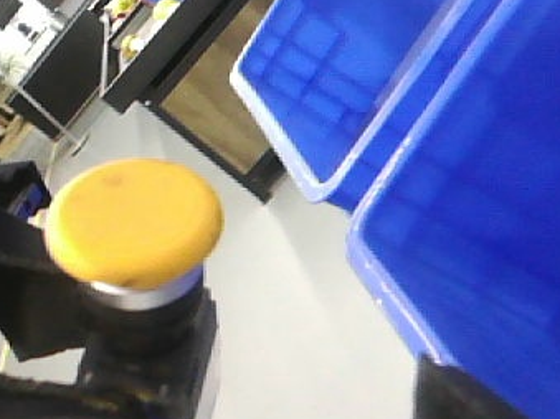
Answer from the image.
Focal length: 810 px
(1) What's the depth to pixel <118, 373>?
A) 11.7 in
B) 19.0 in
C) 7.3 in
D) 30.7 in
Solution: C
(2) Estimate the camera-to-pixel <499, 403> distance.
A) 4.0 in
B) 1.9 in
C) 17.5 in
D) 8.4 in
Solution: A
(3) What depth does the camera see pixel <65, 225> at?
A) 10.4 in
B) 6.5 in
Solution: B
